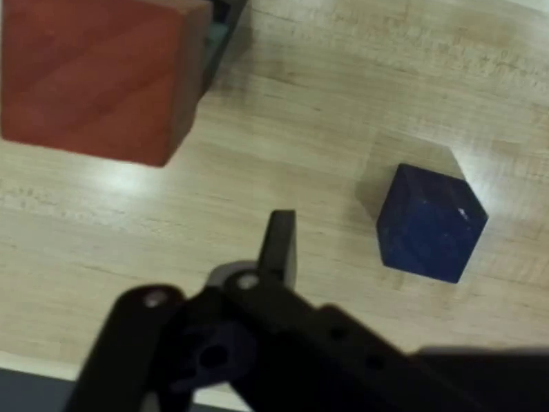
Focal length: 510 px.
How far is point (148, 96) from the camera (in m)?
0.152
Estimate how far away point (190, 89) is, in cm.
18.0
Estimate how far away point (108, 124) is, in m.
0.155
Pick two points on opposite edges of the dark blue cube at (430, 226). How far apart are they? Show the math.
Real size: about 6.8 cm
Edges: (416, 274), (445, 175)
Size in pixels = sqrt((445 - 416)^2 + (274 - 175)^2) = 103 px
